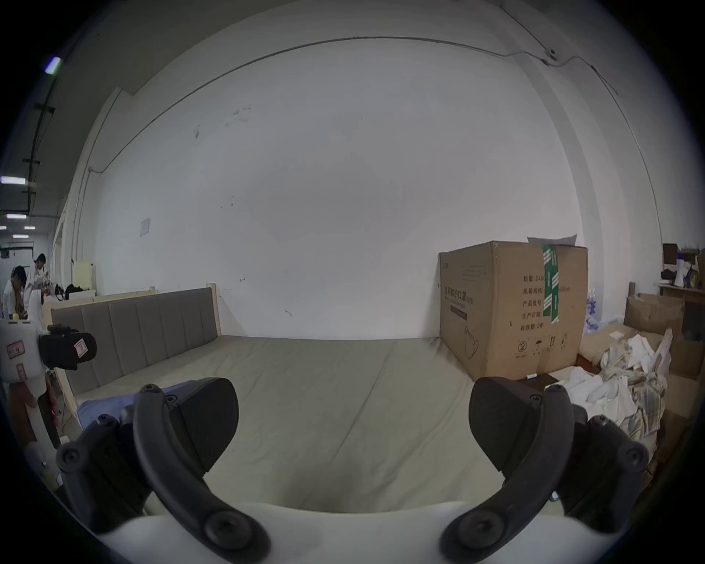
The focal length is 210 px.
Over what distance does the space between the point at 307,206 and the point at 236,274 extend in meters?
0.681

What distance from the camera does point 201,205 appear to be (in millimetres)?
1309

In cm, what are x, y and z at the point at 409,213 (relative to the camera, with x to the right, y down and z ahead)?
(33.9, -40.5, 116.4)

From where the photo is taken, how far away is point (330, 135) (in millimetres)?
1183

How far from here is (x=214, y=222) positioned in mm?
1304

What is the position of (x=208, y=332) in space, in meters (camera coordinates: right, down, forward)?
(-0.989, 0.345, 1.188)

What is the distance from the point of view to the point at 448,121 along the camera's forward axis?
3.526 ft

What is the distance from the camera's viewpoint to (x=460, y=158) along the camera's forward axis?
1090 millimetres

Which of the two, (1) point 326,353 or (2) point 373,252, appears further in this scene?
(2) point 373,252

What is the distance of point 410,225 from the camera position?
3.832 feet

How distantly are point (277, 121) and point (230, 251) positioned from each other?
105.8cm

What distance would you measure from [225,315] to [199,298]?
246 mm

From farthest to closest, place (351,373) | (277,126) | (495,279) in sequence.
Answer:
(277,126) > (351,373) > (495,279)

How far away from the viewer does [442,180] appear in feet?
3.679

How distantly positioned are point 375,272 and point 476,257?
2.038ft

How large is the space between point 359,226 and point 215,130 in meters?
1.638

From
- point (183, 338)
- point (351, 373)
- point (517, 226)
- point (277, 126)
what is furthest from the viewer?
point (277, 126)

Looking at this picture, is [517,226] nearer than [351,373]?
No

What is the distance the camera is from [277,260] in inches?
50.02

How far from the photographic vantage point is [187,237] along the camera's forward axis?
1338 millimetres

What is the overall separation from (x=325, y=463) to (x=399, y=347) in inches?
30.97

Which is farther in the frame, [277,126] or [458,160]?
[277,126]

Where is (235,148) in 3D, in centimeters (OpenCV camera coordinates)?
(-91.9, -105.3, 125.9)
